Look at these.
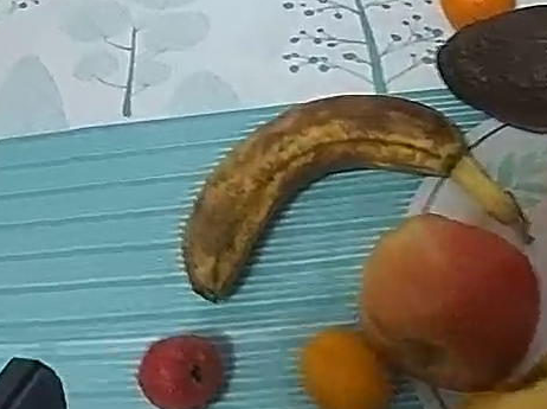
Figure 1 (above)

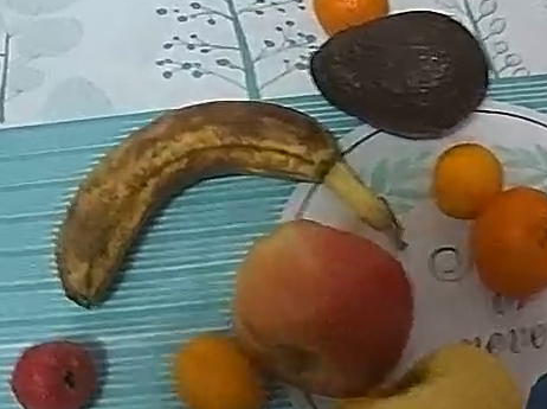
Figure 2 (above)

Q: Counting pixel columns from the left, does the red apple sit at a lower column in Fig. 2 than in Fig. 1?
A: Yes.
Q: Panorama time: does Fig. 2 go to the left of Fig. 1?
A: No.
